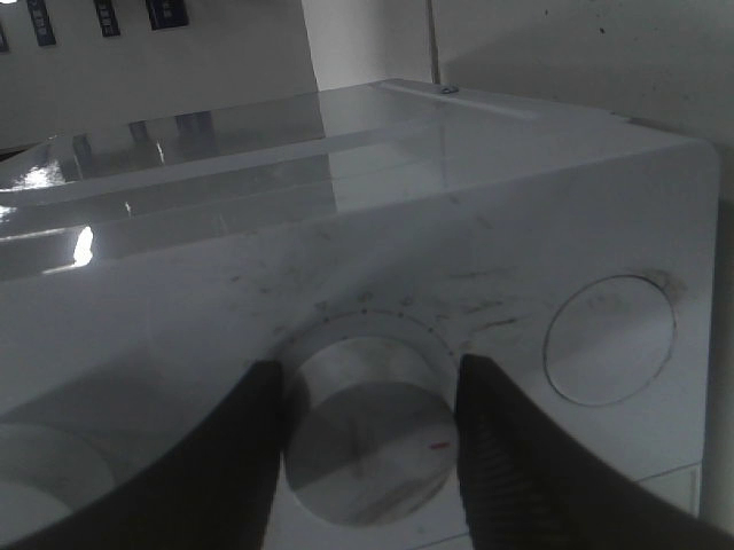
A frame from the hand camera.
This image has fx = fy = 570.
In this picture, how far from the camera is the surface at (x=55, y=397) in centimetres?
Approx. 11.7 centimeters

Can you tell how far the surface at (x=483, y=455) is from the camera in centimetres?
Approx. 9.9 centimeters

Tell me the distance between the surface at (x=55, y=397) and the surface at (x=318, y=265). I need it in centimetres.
Approx. 5.9 centimeters

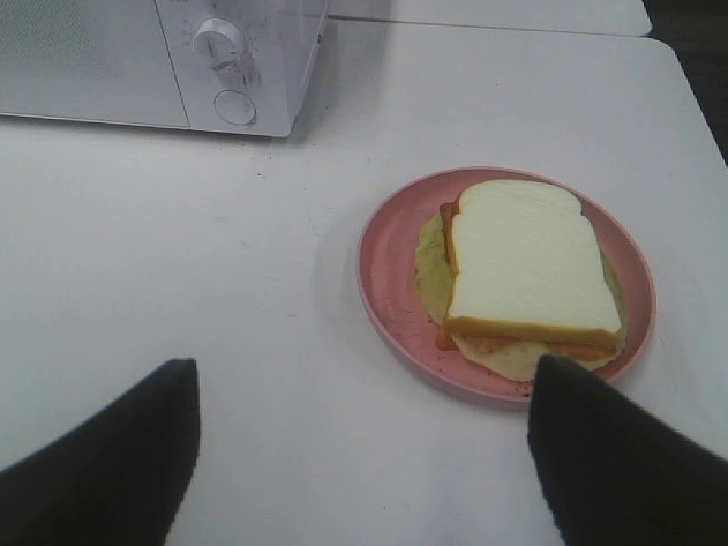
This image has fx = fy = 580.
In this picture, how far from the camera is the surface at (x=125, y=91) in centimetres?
Approx. 50.3 centimeters

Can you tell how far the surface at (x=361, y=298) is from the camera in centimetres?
Approx. 39.2 centimeters

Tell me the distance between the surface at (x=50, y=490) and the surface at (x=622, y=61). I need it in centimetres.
Approx. 70.3 centimeters

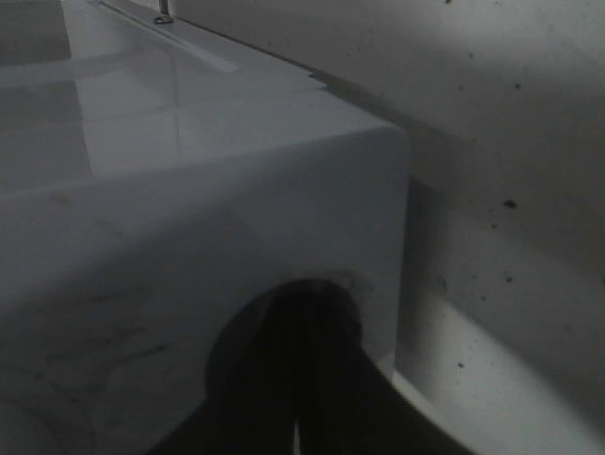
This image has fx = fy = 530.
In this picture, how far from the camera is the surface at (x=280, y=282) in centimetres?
Approx. 10.3 centimeters

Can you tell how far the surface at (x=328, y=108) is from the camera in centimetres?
Approx. 11.3 centimeters

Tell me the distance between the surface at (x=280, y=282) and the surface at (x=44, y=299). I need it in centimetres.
Approx. 4.1 centimeters

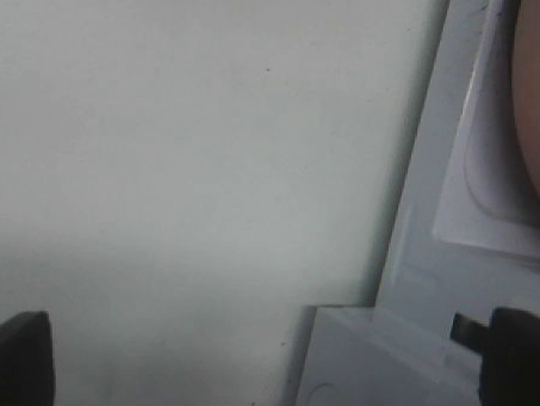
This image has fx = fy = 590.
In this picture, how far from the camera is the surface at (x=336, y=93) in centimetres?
Approx. 30.2 centimeters

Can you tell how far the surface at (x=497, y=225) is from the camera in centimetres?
Approx. 27.8 centimeters

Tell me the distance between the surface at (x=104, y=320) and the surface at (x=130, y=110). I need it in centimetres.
Approx. 9.4 centimeters

